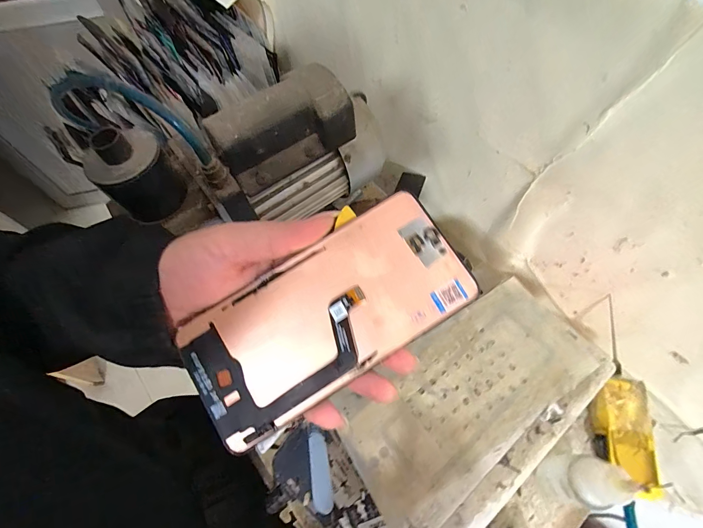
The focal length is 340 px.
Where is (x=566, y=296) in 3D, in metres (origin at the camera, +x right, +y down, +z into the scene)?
(0.253, 0.038, 0.407)

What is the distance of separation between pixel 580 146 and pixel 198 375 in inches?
13.52

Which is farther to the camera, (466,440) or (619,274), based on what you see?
(619,274)

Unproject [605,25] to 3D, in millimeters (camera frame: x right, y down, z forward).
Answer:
(178, -167, 241)

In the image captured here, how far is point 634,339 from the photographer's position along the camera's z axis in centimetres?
36.7

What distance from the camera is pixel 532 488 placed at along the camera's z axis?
306 millimetres

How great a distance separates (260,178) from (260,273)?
151mm

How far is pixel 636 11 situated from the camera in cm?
22.4

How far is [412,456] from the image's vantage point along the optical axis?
209 mm

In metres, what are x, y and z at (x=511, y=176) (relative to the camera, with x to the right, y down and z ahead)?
(0.174, -0.095, 0.375)

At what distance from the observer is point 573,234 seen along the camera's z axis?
0.355 metres

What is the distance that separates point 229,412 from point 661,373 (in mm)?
430

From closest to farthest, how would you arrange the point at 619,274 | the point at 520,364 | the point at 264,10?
the point at 520,364 < the point at 619,274 < the point at 264,10

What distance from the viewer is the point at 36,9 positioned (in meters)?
1.205

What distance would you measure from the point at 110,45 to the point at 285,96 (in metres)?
0.550

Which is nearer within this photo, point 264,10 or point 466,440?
point 466,440

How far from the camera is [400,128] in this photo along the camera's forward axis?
48.0cm

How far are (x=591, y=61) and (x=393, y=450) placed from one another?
31.1cm

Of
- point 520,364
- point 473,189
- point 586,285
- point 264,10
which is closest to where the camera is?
point 520,364

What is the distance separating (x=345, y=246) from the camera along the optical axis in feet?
0.664

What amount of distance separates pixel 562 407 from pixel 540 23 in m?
0.303

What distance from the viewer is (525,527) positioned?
29.2 centimetres
